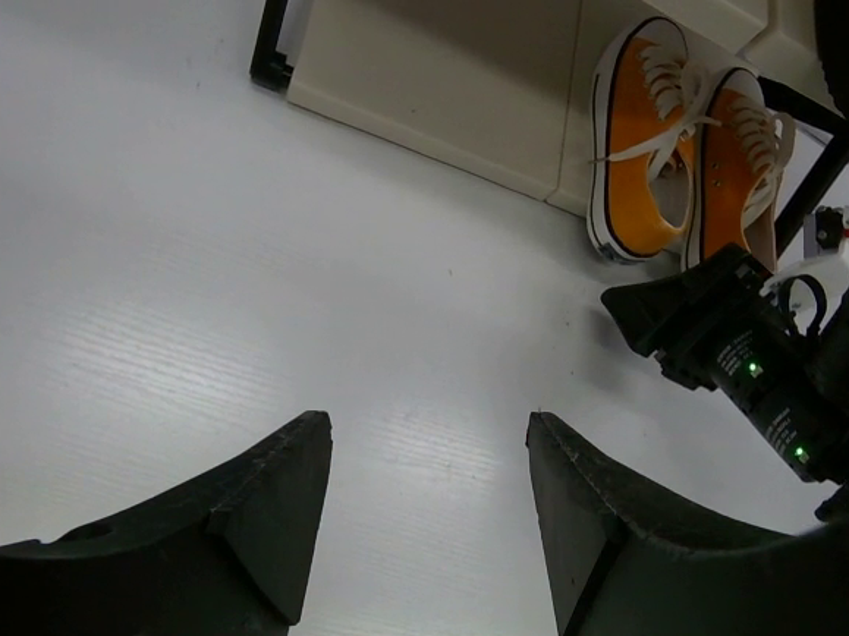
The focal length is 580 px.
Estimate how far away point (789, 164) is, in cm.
66.0
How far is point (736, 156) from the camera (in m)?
0.489
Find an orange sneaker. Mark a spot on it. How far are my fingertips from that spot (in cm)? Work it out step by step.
Where the fingertips would meet: pixel (428, 422), depth ≈ 14.9 cm
Orange sneaker: pixel (650, 95), depth ≈ 47.7 cm
Forward = object depth − fingertip depth = 47.7 − 14.9 = 32.8 cm
Right of the fingertips ≈ 17.2 cm
Down from the fingertips ≈ -23.7 cm
Distance = √(forward² + right² + down²) = √(32.8² + 17.2² + (-23.7)²) = 44.0 cm
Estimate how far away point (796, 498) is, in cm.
57.4
